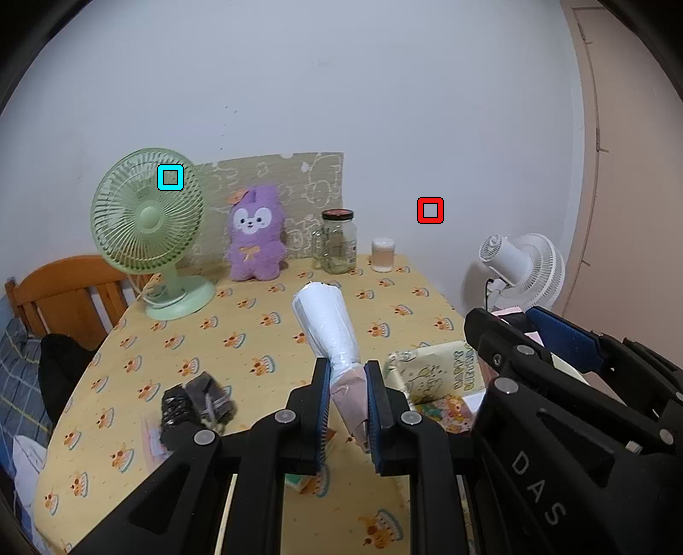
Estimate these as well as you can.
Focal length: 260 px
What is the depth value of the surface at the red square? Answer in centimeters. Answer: Approx. 71.0 cm.
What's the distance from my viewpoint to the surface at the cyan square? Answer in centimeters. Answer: Approx. 32.5 cm.
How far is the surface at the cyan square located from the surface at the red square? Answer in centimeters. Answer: Approx. 66.1 cm.
